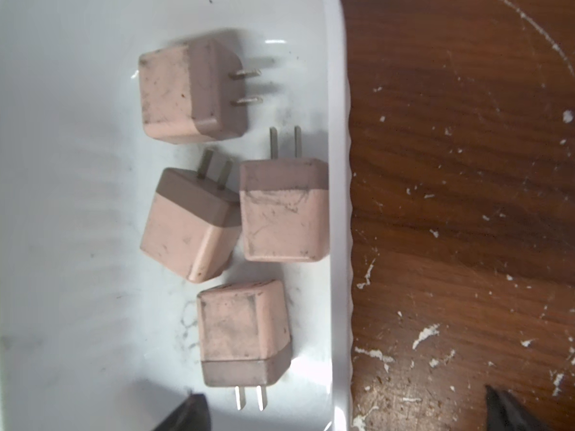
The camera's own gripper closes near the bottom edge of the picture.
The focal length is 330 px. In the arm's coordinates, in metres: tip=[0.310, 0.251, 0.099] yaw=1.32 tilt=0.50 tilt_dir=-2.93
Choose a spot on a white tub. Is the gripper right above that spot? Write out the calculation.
White tub: at (340, 187)
Where the gripper would land: (354, 392)
Offset right in the image ≈ -0.005 m
Offset up in the image ≈ 0.063 m
Image right, in the arm's axes = (cos(yaw), sin(yaw)) = (cos(1.32), sin(1.32)) = (0.248, 0.969)
Image up, in the arm's axes = (-sin(yaw), cos(yaw)) = (-0.969, 0.248)
Move = offset right · image right + offset up · image up = -0.005 · (0.248, 0.969) + 0.063 · (-0.969, 0.248) = (-0.062, 0.011) m
Target = tip + move = (0.310, 0.251) + (-0.062, 0.011) = (0.248, 0.262) m
Length of the move = √((-0.062)² + 0.011²) = 0.063 m
Lined up (within 0.02 m)? 0.063 ≥ 0.02, so no
